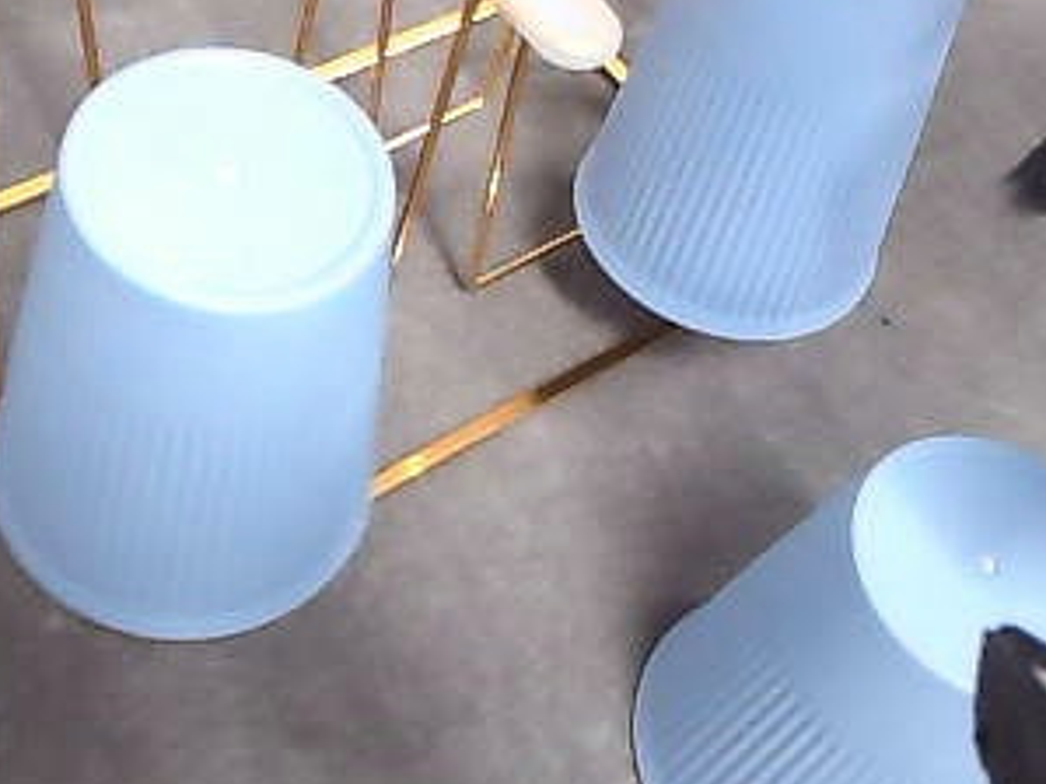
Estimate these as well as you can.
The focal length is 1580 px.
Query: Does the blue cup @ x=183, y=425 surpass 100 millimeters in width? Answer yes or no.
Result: No
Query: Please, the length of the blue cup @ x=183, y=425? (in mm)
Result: around 118 millimeters
